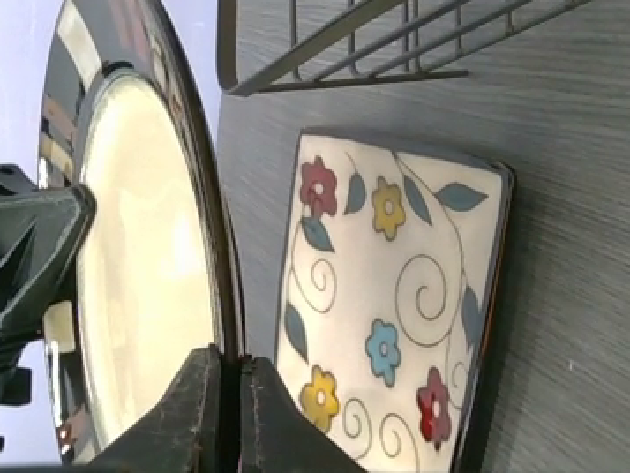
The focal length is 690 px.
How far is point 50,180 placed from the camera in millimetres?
312

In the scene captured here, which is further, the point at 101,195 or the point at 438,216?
the point at 438,216

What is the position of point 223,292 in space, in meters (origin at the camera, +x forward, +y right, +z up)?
(0.136, -0.018, -0.011)

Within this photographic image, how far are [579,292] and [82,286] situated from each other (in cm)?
20.8

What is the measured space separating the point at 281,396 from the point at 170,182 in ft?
0.33

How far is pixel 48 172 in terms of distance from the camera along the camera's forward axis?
12.22 inches

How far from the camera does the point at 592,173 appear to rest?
281mm

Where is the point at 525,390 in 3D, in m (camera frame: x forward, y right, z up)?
(0.309, 0.092, -0.068)

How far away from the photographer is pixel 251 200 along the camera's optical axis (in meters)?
0.60

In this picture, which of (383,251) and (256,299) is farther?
(256,299)

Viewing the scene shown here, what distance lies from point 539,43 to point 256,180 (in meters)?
0.32

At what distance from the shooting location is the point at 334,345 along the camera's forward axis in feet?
1.45

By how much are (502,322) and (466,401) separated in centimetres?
4.0

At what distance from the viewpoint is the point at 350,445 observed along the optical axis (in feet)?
1.37

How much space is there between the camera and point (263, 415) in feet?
0.33

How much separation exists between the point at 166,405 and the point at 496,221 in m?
0.23

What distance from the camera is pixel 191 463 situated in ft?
0.27

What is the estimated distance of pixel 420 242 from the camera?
1.192 ft

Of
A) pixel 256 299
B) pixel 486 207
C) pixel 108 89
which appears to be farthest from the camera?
pixel 256 299

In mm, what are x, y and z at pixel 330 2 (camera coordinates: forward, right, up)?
(475, 10, 155)

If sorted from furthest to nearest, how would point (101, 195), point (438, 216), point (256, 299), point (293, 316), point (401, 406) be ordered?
point (256, 299) > point (293, 316) > point (401, 406) > point (438, 216) > point (101, 195)

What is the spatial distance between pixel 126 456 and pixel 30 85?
0.65 m

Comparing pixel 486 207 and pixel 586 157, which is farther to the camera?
pixel 486 207
